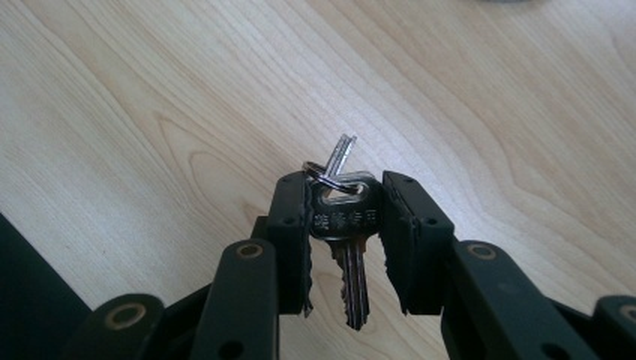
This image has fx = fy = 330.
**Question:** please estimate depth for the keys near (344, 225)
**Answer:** 0.105 m

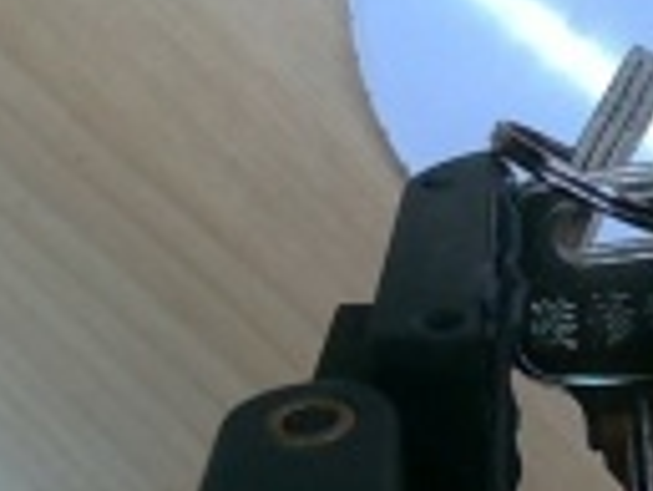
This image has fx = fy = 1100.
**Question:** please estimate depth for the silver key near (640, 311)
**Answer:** 0.105 m

